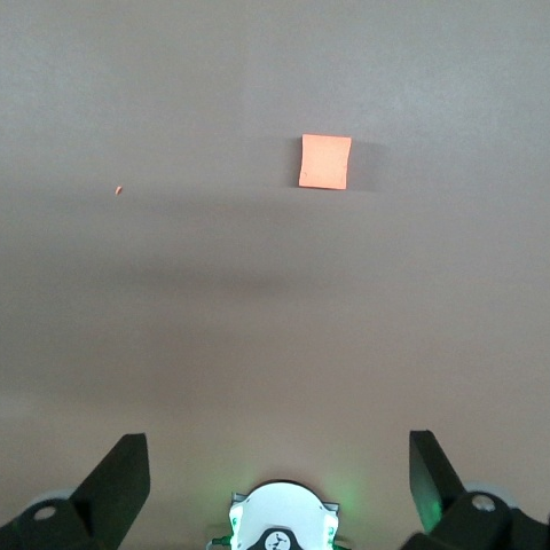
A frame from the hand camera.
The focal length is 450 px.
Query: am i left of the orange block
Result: yes
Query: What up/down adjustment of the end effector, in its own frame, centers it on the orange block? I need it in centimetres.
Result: up: 16.8 cm
